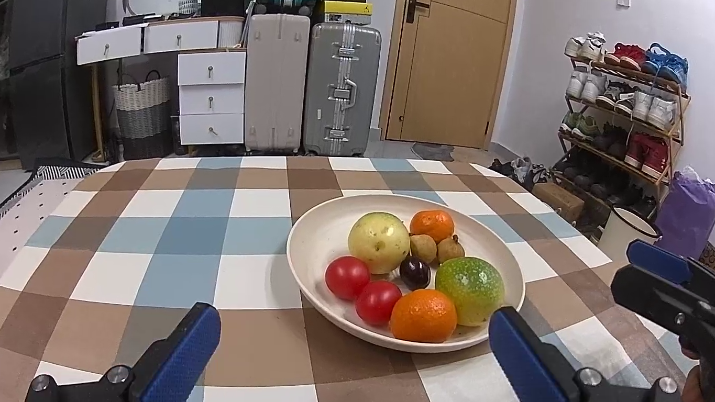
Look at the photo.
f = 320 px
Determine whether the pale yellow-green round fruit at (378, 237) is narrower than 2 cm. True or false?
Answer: false
